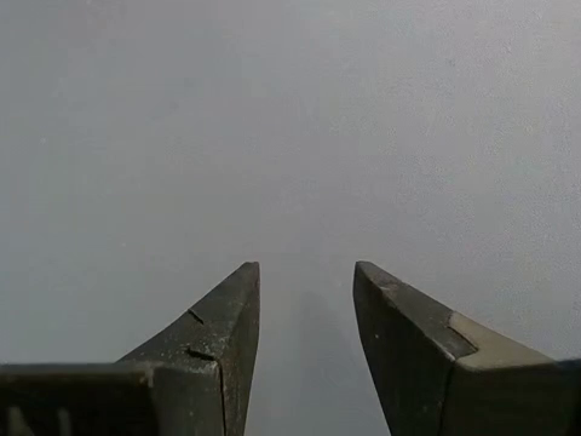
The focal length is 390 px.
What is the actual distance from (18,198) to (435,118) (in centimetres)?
21.7

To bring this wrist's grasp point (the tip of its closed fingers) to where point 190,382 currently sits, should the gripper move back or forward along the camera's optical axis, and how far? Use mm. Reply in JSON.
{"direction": "back", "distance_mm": 68}

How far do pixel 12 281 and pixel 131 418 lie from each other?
196 mm

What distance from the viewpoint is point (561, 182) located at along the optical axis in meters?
0.157

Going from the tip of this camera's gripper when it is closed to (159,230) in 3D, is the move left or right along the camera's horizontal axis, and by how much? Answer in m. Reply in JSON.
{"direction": "left", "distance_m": 0.070}

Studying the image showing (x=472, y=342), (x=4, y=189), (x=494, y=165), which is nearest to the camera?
(x=472, y=342)

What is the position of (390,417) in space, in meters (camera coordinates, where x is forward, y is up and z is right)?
(0.086, -0.044, 0.022)

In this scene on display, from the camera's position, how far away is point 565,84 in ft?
0.568

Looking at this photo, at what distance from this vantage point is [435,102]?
18.2 cm

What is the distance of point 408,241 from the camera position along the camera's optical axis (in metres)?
0.159

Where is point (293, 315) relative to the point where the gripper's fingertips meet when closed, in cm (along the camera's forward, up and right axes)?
(4.6, -2.0, -0.7)

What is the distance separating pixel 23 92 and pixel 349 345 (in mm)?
246

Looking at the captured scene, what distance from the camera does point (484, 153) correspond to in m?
0.168

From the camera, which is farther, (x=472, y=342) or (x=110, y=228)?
(x=110, y=228)

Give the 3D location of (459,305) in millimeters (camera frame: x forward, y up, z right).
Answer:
(146, -33, 63)

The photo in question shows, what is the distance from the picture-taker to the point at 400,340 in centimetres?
7.9

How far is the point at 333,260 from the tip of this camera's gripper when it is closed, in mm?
53

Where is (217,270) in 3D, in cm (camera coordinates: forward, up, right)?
(16.9, -2.3, -3.2)

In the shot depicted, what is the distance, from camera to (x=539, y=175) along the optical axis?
0.160 m

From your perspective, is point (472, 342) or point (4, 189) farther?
point (4, 189)

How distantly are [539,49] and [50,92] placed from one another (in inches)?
10.52

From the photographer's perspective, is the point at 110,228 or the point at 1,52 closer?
the point at 110,228

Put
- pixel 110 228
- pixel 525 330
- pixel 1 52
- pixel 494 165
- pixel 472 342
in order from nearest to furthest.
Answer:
pixel 472 342, pixel 525 330, pixel 494 165, pixel 110 228, pixel 1 52

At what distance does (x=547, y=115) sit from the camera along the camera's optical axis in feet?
0.554

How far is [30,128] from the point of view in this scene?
8.88 inches

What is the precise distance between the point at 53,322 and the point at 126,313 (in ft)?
0.119

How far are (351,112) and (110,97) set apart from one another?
0.454 feet
